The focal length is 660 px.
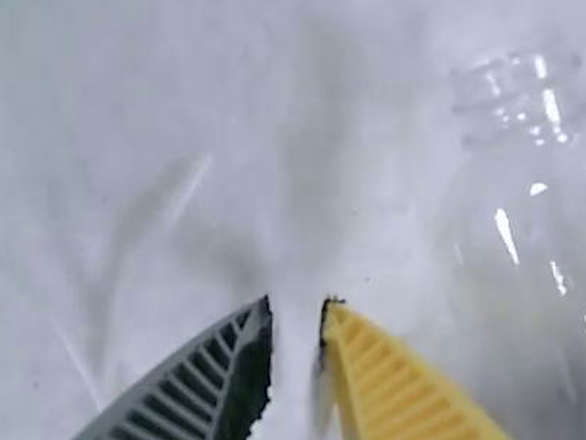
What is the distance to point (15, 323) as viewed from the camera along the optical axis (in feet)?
0.430

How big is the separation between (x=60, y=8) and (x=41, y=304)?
55 millimetres

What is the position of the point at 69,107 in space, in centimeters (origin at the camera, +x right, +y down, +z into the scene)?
(-4.0, -2.0, 12.1)

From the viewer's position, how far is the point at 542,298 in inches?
5.27

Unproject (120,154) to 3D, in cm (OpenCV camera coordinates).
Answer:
(-3.2, -1.2, 12.3)

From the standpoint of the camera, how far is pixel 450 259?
13.1 cm

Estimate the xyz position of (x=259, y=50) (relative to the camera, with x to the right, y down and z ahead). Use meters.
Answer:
(-0.006, -0.030, 0.119)

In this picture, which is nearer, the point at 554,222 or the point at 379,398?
the point at 379,398

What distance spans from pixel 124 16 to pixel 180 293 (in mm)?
52

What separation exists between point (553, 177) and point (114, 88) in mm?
84

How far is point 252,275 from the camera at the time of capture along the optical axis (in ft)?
0.427

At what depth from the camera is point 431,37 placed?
0.120 meters

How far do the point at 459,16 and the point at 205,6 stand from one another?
4.6 cm

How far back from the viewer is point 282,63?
4.71 inches

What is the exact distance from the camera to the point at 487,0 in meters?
0.118

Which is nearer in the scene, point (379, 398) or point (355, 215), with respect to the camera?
point (379, 398)

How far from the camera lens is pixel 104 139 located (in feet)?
0.401

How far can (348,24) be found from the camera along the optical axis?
0.118 meters

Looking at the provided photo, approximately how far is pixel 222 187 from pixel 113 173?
0.066 feet

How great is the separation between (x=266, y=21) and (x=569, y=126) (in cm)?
6.0

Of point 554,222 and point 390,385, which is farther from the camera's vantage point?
point 554,222
